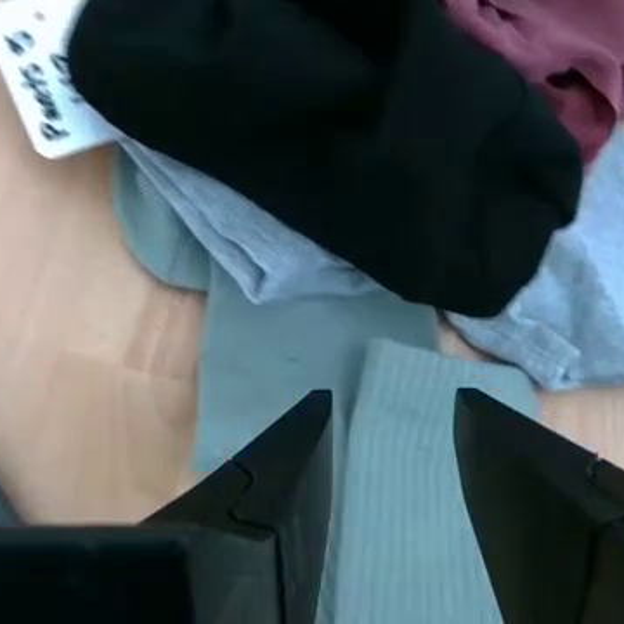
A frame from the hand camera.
Q: Name the horizontal side of the gripper, as seen in the picture, where the white paper tag at pixel x=25, y=26 is.
1) left 2) right
A: 1
Q: I need the gripper to get closer to the maroon cloth at pixel x=598, y=49. In the image, should it go down or up?
1) up 2) down
A: 1
Q: which way does the white paper tag at pixel x=25, y=26 need to move to get to the black cloth at pixel x=331, y=103? left or right?
1) left 2) right
A: 2
